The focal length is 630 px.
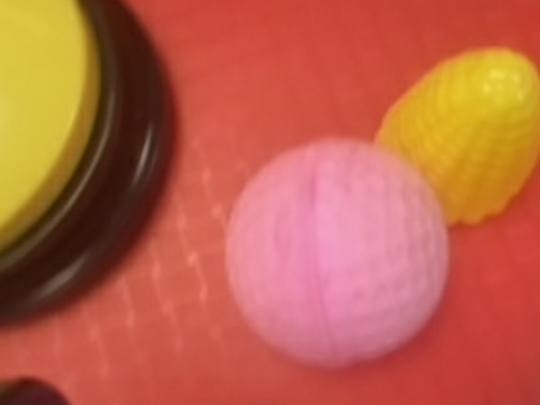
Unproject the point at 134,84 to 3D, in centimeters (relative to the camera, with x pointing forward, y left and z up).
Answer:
(13.2, 2.8, 2.4)

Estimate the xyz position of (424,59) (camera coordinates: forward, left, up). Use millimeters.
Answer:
(146, -37, 34)

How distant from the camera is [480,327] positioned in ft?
0.43

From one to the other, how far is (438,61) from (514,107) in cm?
5.1

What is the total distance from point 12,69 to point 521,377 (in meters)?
0.12

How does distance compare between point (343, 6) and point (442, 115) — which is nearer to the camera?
point (442, 115)

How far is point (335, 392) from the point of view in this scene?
0.13m

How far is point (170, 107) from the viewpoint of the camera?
5.82 inches

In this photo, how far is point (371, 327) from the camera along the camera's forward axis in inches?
4.01

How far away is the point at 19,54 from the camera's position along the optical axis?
0.11 metres

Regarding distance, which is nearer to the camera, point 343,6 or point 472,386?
point 472,386

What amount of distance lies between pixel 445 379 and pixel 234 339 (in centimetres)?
4.6

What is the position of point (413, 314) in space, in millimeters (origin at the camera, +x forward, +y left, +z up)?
(105, -24, -19)

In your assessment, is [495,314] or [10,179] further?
[495,314]

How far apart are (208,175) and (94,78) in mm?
36

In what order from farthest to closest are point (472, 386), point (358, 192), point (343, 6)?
point (343, 6)
point (472, 386)
point (358, 192)

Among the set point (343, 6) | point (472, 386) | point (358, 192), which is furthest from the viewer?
point (343, 6)

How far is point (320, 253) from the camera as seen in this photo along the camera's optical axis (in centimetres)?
9.9

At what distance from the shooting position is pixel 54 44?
116 mm

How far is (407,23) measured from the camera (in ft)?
0.49

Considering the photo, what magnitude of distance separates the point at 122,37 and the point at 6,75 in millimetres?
29

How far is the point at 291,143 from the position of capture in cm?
14.5
